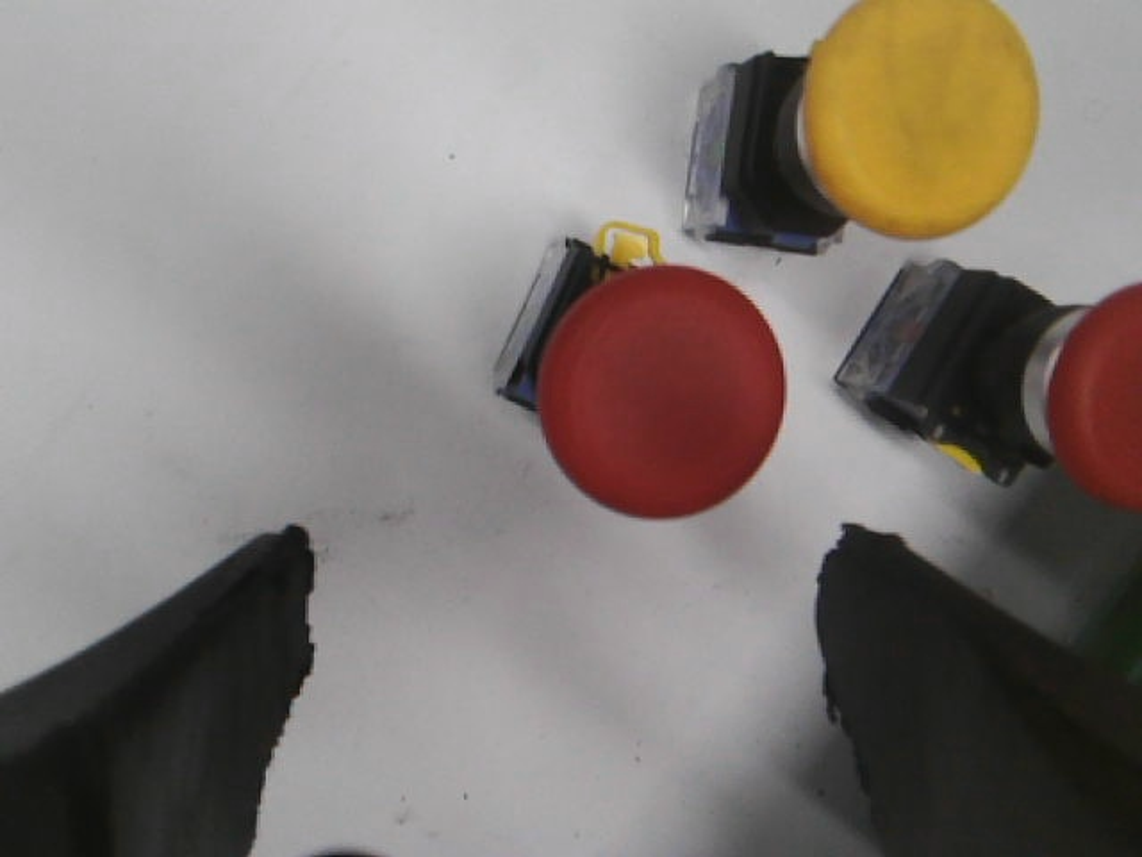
Before I do anything, I need to know how wide the red button at (661, 416) is. (Unit: cm)
Answer:
around 3.8cm
the red button at (661, 416) vs the white desk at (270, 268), which is further away
Answer:
the white desk
In this picture, how far from the camera is the yellow button at (919, 111) in cm?
Answer:
around 13.4cm
